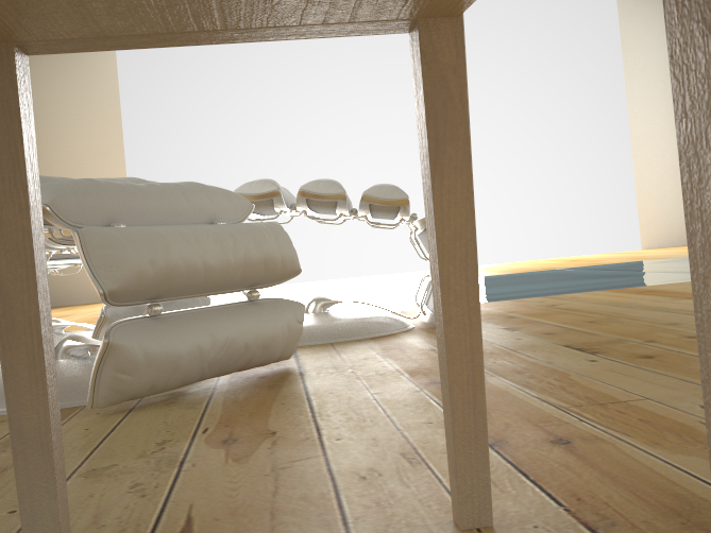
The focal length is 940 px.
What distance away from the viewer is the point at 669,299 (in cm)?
270

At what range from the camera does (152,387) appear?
5.16 ft

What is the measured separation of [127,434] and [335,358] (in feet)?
2.46

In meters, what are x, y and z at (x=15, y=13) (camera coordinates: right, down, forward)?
(-0.21, -0.16, 0.59)

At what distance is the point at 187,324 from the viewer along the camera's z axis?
166 cm

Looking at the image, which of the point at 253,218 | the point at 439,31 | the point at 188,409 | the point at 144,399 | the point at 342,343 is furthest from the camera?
the point at 253,218

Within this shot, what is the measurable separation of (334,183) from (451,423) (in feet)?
5.60

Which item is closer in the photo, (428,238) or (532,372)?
(428,238)

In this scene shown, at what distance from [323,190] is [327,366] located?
2.04 ft

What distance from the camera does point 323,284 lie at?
738 cm

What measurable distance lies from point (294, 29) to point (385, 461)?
50cm

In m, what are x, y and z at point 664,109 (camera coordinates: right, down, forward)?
(2.89, -1.46, 8.62)

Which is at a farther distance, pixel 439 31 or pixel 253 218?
pixel 253 218

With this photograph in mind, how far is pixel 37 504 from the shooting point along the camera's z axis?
0.69 meters

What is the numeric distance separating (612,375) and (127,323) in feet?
2.56

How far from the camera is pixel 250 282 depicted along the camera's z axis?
6.04 feet

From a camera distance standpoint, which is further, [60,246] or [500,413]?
[60,246]

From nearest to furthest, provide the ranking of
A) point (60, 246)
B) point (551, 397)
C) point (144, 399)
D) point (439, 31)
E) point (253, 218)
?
point (439, 31), point (551, 397), point (144, 399), point (60, 246), point (253, 218)

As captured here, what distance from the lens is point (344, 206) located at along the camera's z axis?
239 centimetres

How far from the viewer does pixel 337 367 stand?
6.08ft

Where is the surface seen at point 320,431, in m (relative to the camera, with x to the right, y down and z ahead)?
(-0.04, 0.21, 1.20)

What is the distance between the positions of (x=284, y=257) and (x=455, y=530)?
1.20m

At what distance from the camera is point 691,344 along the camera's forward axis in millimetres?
1678
